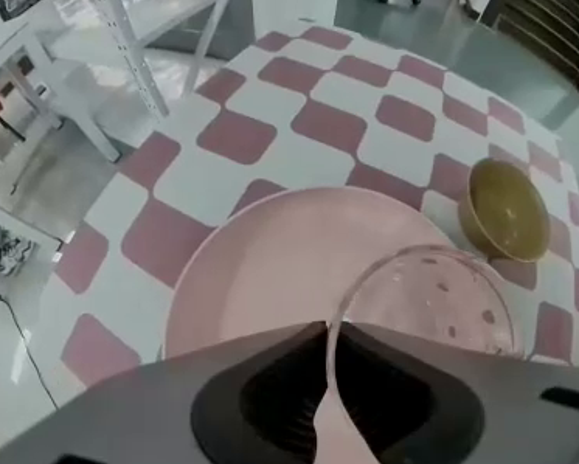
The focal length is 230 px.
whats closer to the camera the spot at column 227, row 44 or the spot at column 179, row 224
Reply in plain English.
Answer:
The spot at column 179, row 224.
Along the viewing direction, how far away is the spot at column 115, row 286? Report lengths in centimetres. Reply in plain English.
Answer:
It's roughly 19.7 cm from the lens.
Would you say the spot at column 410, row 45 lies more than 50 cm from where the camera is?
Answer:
Yes.
